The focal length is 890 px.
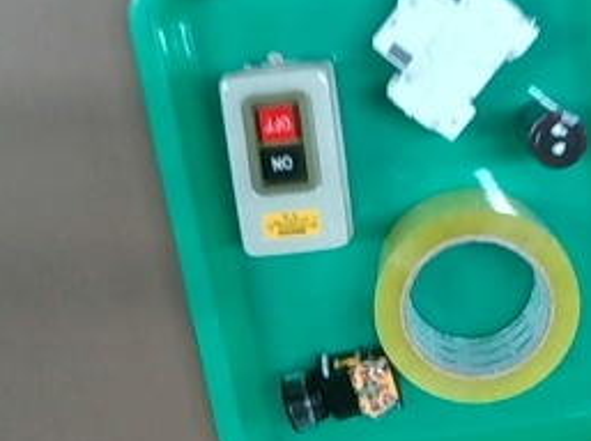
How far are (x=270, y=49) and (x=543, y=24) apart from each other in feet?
0.497

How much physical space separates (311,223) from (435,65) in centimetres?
10.4

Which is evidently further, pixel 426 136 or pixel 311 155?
pixel 426 136

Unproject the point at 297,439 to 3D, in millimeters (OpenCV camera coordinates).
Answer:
(2, 133, 552)

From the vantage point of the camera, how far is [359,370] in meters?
0.513

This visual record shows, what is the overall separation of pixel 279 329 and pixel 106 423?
0.126m

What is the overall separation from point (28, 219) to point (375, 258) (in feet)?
0.670

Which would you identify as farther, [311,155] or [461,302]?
[461,302]

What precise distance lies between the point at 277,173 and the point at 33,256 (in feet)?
0.566

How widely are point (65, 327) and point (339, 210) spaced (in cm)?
19.5

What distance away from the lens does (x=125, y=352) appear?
554 millimetres

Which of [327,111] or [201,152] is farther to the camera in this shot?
[201,152]

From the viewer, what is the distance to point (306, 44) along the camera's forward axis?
1.608 ft

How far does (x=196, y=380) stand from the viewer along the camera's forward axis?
21.83 inches

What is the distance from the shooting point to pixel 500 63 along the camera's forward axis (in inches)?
17.66

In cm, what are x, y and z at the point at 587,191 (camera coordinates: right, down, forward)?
(16.7, -1.6, 49.8)

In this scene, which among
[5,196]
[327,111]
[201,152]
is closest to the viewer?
[327,111]

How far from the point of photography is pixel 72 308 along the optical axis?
0.549 m

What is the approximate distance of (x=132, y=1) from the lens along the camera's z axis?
473mm

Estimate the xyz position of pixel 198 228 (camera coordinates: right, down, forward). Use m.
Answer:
(-0.052, 0.004, 0.497)

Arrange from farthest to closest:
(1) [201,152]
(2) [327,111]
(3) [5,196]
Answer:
(3) [5,196], (1) [201,152], (2) [327,111]

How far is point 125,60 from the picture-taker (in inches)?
19.85

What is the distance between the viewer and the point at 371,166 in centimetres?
50.7
